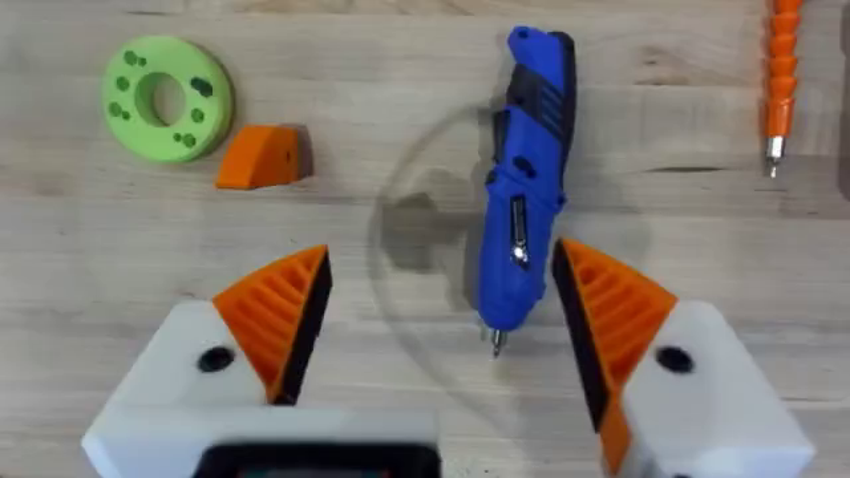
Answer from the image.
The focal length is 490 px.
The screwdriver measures five centimetres across.
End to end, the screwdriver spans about twenty centimetres.
